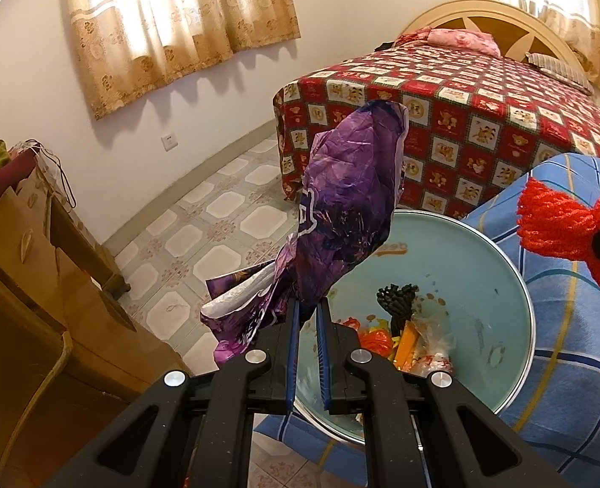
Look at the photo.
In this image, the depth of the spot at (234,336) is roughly 119 millimeters.
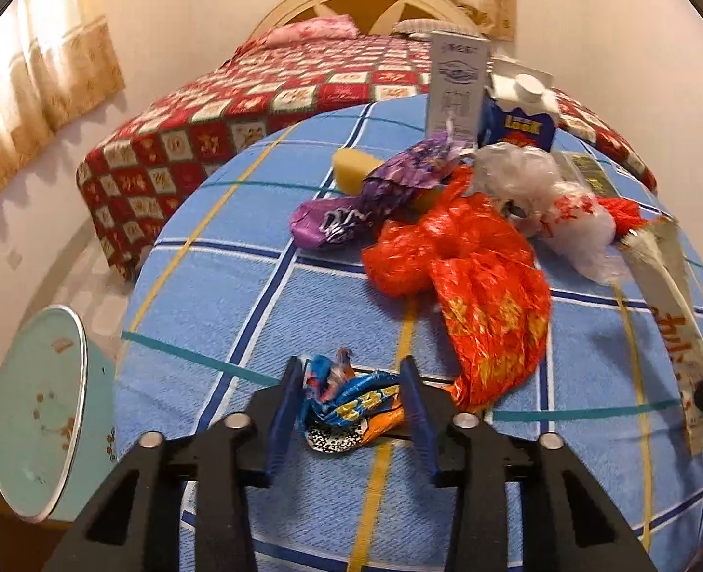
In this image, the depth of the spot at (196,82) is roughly 879 millimeters.
